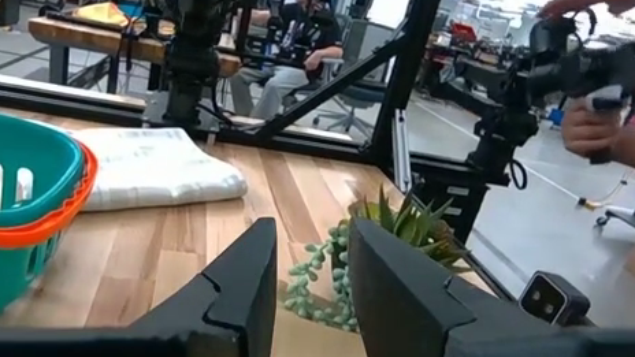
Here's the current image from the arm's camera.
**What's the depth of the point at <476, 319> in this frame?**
6.3 cm

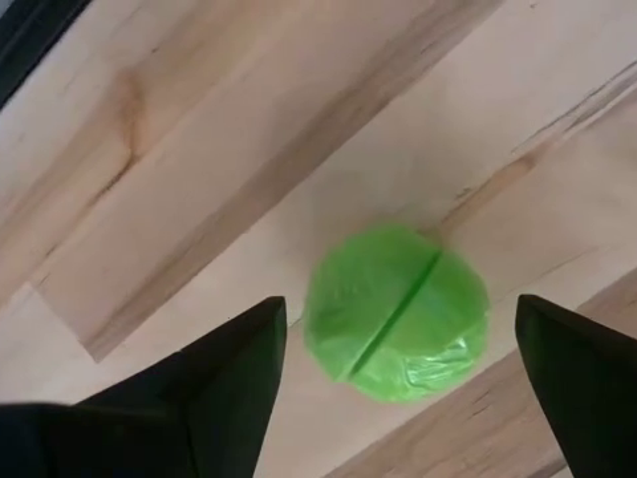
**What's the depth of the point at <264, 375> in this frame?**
9.1 cm

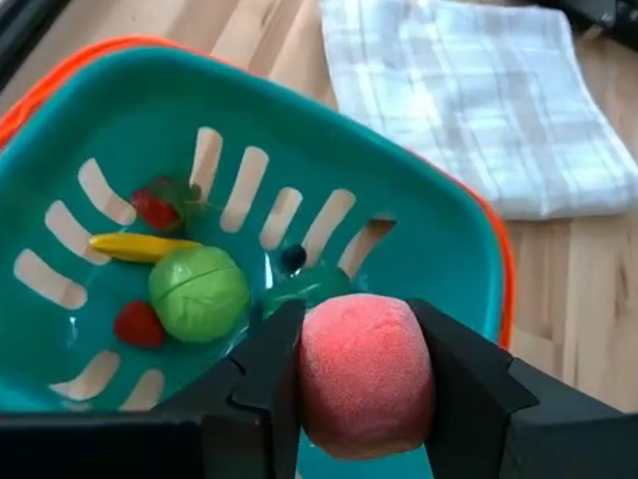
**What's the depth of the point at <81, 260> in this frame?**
23.8 cm

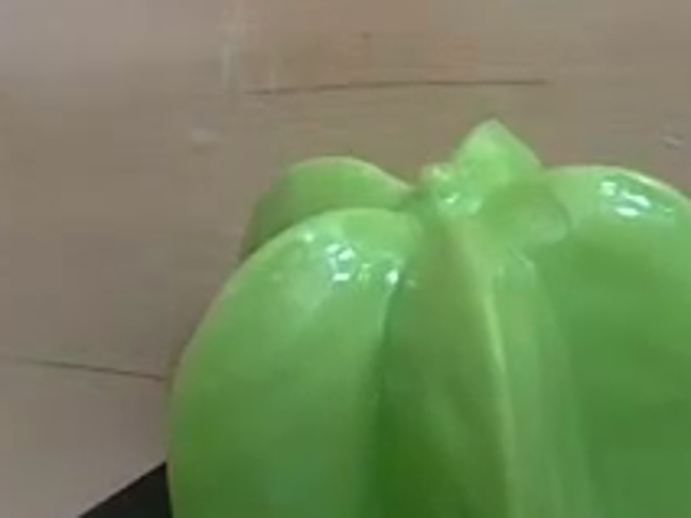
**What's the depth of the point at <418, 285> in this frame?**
7.9 cm

